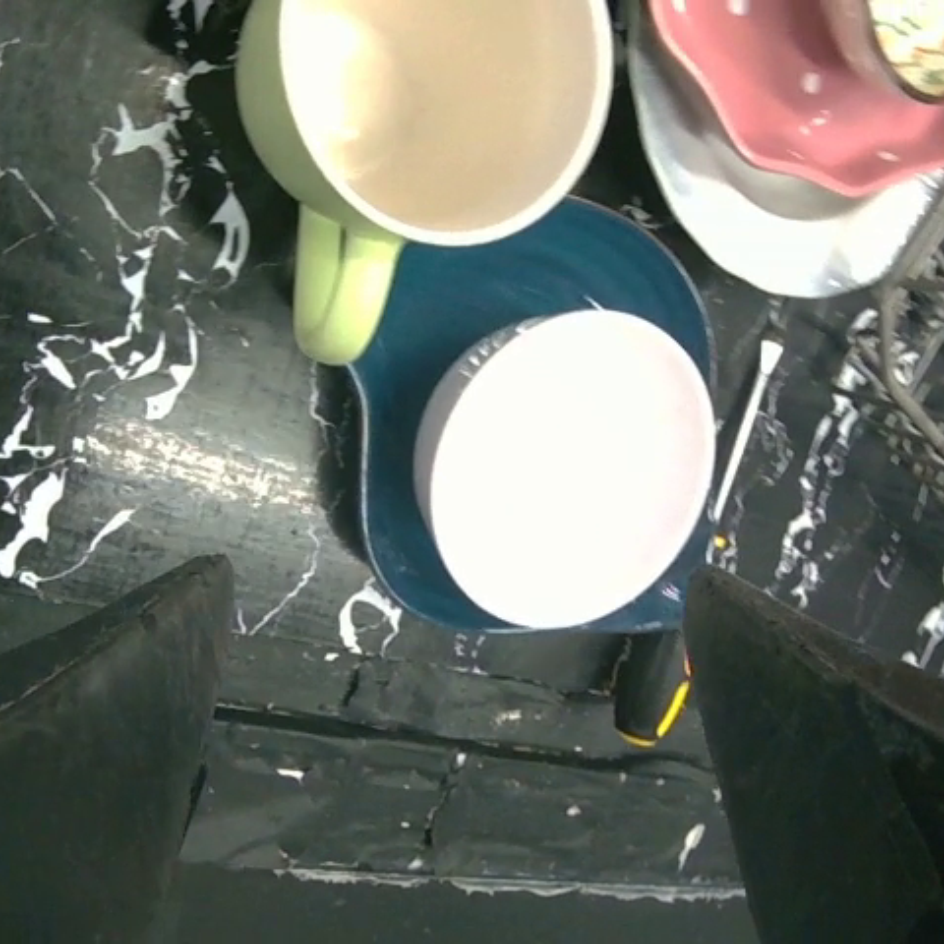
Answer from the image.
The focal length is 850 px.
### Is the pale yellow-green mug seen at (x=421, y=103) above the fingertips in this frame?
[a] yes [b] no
[a] yes

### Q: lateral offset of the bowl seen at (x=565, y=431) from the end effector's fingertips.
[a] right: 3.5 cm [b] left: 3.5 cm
[a] right: 3.5 cm

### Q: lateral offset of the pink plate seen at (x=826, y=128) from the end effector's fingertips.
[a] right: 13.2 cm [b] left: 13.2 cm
[a] right: 13.2 cm

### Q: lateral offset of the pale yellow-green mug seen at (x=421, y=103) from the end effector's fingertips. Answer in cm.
left: 1.2 cm

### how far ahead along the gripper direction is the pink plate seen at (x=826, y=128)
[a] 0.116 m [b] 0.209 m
[b] 0.209 m

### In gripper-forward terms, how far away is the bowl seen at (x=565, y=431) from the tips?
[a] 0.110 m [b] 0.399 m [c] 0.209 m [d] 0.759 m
[a] 0.110 m

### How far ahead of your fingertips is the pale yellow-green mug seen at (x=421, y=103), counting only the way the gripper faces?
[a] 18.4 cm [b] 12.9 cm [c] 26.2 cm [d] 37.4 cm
[a] 18.4 cm

